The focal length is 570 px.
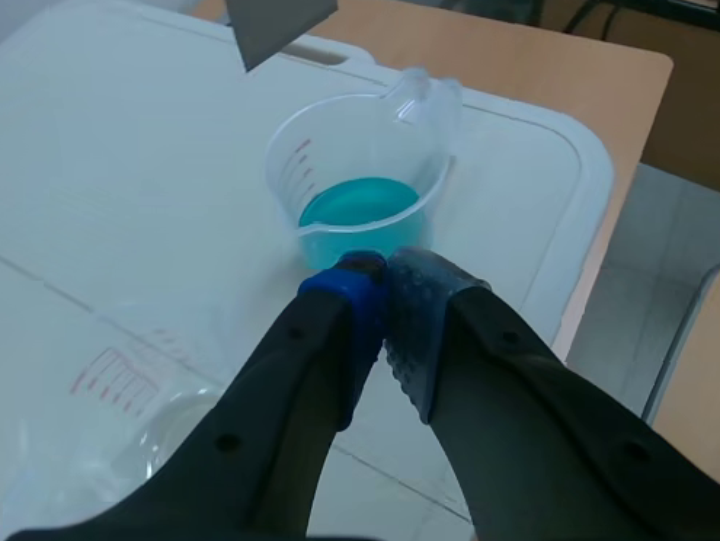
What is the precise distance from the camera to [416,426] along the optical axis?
300mm

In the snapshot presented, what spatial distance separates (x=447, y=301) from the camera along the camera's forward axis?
4.17 inches

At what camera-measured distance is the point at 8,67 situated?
0.508 meters

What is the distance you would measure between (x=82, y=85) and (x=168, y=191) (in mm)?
168

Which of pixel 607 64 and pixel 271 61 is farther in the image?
pixel 607 64

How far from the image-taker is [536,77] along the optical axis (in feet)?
2.066

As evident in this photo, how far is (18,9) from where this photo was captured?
57.1cm

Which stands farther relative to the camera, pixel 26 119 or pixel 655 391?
pixel 655 391

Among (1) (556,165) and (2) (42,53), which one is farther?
(2) (42,53)

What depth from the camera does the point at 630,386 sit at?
1.014 m

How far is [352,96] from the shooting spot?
0.319 meters

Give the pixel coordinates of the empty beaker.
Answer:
[134, 400]

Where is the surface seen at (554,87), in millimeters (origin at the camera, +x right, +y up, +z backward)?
(210, 197, -620)

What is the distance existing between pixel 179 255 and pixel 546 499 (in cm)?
33.3

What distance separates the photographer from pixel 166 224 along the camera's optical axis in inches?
15.34

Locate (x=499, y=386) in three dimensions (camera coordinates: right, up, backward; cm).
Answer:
(2.1, -1.7, -8.8)

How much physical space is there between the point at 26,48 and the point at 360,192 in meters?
0.392

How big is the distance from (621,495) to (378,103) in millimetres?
285
